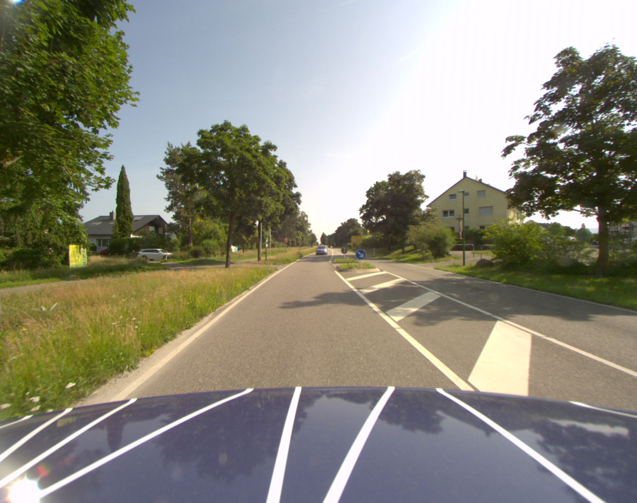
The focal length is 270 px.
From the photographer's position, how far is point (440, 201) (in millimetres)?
46302

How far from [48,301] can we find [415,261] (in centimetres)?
2460

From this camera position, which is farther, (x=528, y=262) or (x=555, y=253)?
(x=528, y=262)

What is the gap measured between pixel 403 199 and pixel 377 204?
360 cm

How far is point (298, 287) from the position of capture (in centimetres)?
1097

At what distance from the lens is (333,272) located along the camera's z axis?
653 inches

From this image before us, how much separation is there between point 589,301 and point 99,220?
62.2 metres

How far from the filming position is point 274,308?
24.2 ft

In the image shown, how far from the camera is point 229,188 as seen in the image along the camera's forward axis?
57.0 ft

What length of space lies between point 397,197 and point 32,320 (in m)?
29.6

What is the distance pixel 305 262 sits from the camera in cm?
2626

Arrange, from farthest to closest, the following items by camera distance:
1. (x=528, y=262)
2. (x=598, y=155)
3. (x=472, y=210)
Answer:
(x=472, y=210) → (x=528, y=262) → (x=598, y=155)

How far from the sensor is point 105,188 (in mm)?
5018

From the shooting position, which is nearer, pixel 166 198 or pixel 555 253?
pixel 555 253

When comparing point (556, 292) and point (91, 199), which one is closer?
point (91, 199)

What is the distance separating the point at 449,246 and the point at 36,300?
26.2 m

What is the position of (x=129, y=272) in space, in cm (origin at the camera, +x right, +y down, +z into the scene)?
(-1136, 127, 1560)

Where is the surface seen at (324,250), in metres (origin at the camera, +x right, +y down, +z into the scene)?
(0.67, -0.19, 44.46)

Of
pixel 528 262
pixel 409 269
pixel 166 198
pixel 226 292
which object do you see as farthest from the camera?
pixel 166 198

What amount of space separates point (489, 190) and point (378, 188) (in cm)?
1763

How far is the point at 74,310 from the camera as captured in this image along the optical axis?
6.10 m

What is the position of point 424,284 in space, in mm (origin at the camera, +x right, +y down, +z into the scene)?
(4089, 1314, 11113)

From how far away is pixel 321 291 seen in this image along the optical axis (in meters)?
9.82
